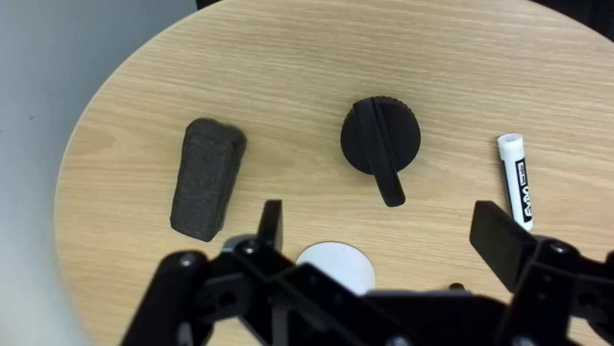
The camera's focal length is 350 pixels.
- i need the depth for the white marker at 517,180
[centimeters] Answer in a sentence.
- The z-distance from the camera to the white marker at 517,180 is 30.5 centimeters.
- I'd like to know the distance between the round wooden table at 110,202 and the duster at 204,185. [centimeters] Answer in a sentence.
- The distance from the round wooden table at 110,202 to the duster at 204,185 is 13.8 centimeters.
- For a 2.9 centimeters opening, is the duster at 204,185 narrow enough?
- No.
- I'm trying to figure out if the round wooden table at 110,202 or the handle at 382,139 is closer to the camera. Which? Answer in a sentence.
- In the comparison between the round wooden table at 110,202 and the handle at 382,139, the closer to the camera is the handle.
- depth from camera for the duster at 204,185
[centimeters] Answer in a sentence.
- Measured from the camera, the duster at 204,185 is 34.3 centimeters away.
